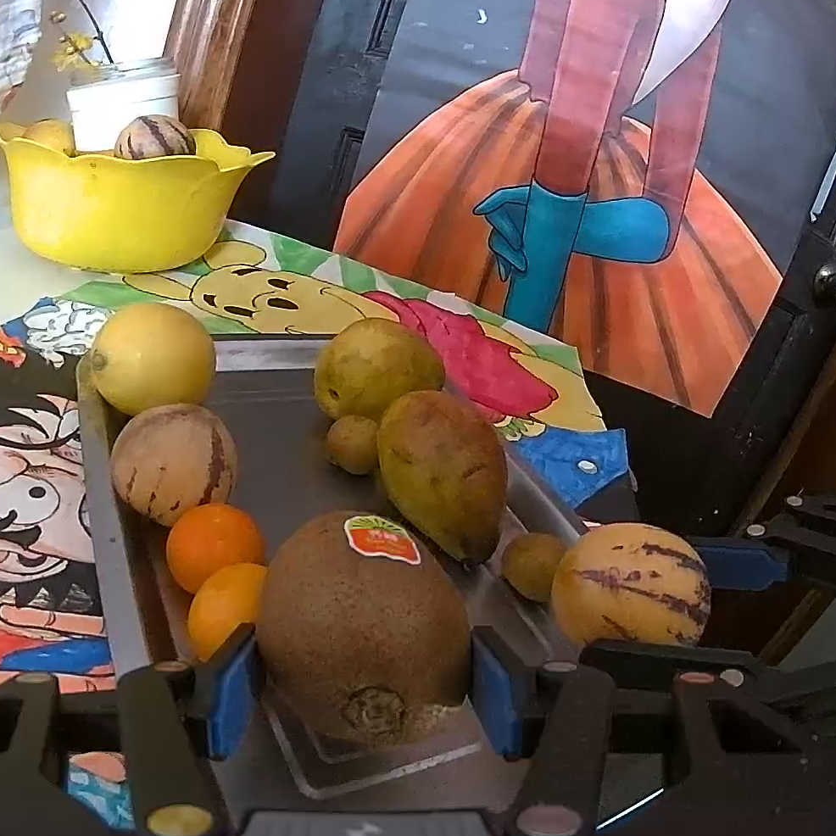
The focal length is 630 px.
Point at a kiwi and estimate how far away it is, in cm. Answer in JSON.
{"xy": [361, 642], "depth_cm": 12.7}
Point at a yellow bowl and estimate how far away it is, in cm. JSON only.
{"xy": [107, 214], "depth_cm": 36.1}
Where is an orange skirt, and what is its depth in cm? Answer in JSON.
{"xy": [667, 328], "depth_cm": 76.5}
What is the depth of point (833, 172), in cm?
59.7
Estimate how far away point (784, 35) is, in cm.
51.1
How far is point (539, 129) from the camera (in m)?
0.652
